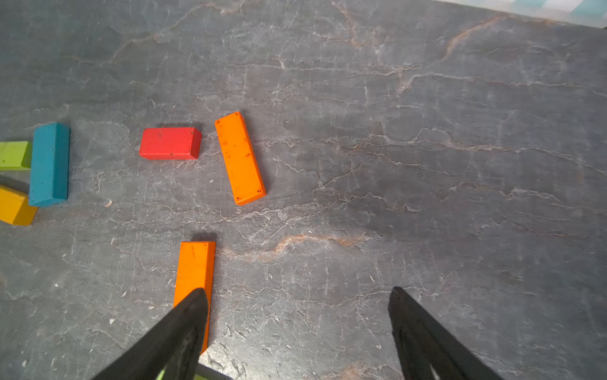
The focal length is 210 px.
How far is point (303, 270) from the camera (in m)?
0.20
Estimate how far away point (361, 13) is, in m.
0.26
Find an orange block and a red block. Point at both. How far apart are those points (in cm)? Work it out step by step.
Orange block: pixel (247, 186), depth ≈ 21.1 cm
Red block: pixel (165, 143), depth ≈ 23.4 cm
Difference across the image ≈ 10.6 cm
Depth difference = 23.4 - 21.1 = 2.3 cm
Distance = sqrt(difference across the image^2 + depth difference^2) = sqrt(10.6^2 + 2.3^2) = 10.8 cm
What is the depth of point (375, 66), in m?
0.24
